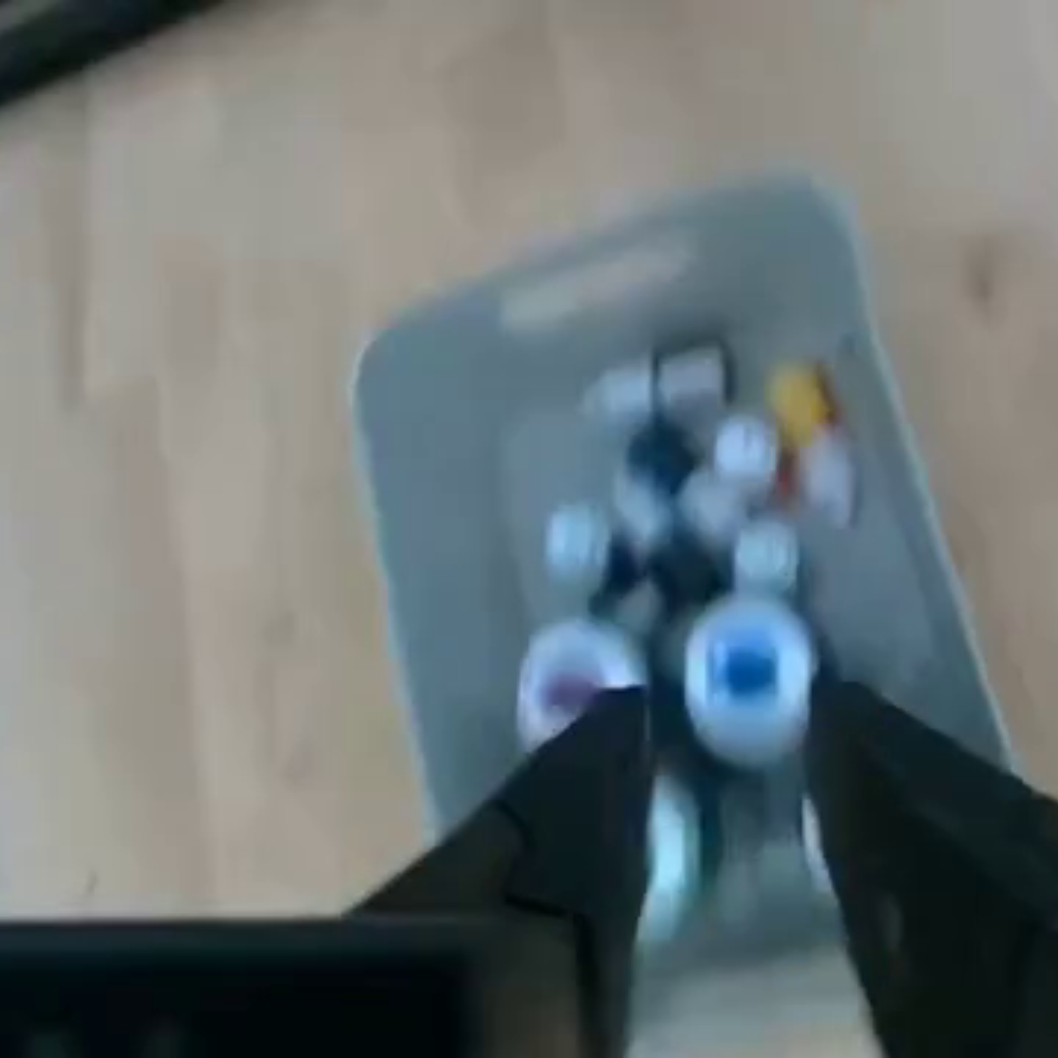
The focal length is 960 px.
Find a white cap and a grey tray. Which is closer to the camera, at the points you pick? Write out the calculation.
White cap: at (750, 659), depth ≈ 19.3 cm
Grey tray: at (730, 265), depth ≈ 25.7 cm
Depths: 19.3 < 25.7
Answer: white cap
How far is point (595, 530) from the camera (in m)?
0.300
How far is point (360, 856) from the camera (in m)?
0.317
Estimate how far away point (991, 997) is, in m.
0.063
